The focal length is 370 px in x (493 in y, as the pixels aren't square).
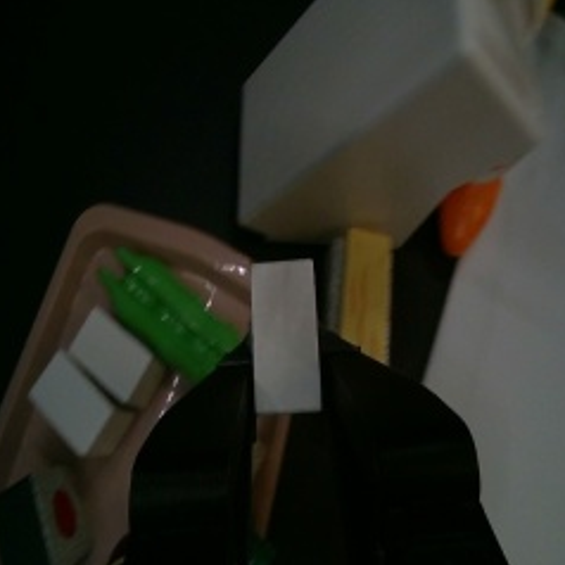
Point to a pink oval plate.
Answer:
(96,262)

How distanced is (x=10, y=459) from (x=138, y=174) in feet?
0.544

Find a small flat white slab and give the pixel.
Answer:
(288, 321)

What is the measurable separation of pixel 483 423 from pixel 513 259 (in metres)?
0.108

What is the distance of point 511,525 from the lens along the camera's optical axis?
263 millimetres

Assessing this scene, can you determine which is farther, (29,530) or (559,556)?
(559,556)

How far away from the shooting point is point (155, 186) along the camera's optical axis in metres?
0.285

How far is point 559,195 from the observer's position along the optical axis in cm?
32.5

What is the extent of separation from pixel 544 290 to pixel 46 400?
359 mm

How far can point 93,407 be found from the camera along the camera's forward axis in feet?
0.625

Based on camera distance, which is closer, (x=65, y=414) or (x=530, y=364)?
(x=65, y=414)

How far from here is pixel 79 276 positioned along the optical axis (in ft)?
0.820

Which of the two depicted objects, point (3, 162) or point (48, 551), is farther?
point (3, 162)

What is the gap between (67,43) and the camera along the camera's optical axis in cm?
30.6

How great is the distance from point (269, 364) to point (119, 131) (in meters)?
0.249

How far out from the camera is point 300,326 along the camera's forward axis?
0.109 metres

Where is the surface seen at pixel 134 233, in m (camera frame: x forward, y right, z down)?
(0.252, -0.101, -0.025)

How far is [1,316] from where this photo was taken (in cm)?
24.8

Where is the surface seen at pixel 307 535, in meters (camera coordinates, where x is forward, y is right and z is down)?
(0.237, 0.016, 0.122)
